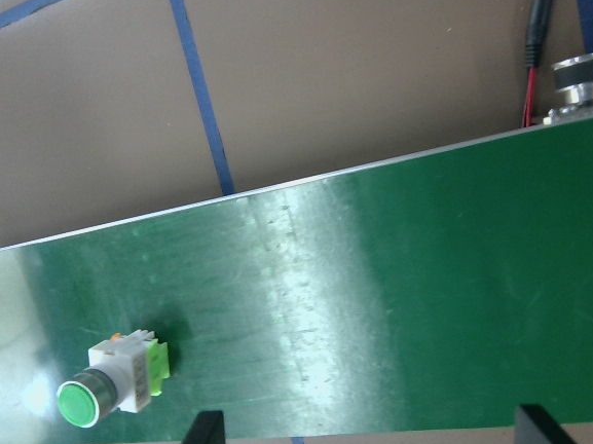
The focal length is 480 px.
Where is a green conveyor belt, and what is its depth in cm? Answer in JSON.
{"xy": [444, 288], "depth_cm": 24.0}
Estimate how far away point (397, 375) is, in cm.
25.7
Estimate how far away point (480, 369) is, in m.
0.24
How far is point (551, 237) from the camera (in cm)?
22.1
